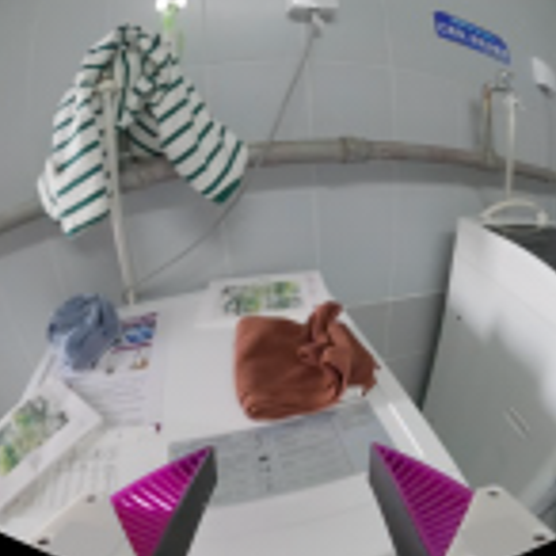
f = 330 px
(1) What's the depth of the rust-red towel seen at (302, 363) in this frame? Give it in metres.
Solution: The camera is 0.417 metres from the rust-red towel seen at (302, 363).
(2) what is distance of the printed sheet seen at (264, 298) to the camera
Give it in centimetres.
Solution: Around 62.7 centimetres.
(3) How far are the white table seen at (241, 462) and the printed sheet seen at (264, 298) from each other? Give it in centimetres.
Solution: approx 35.1 centimetres
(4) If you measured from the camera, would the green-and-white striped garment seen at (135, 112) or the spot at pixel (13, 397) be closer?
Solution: Should be the green-and-white striped garment seen at (135, 112).
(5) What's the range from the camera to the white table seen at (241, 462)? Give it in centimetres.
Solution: About 31.3 centimetres from the camera.
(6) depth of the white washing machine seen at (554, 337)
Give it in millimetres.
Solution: The white washing machine seen at (554, 337) sits about 416 millimetres away.
